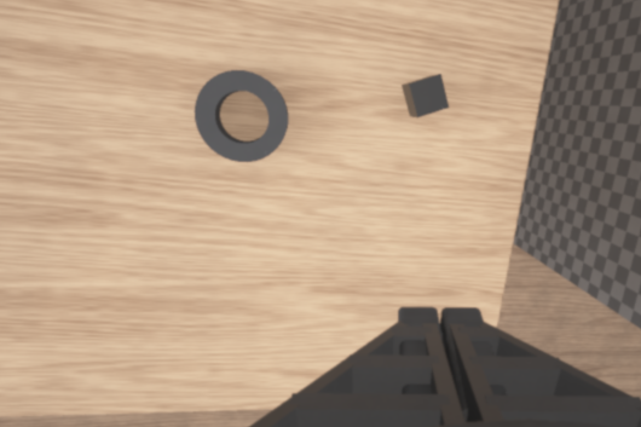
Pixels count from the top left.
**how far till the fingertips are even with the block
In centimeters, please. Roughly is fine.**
roughly 22 centimeters

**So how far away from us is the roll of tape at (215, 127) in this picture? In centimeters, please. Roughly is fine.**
roughly 27 centimeters

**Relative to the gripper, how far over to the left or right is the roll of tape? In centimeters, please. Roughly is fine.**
left 11 centimeters

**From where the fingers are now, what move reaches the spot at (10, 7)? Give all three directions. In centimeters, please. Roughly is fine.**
left 22 centimeters, then up 6 centimeters, then forward 21 centimeters

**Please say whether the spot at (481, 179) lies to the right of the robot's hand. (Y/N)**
Y

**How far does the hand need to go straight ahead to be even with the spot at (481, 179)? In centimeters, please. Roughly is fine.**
roughly 24 centimeters

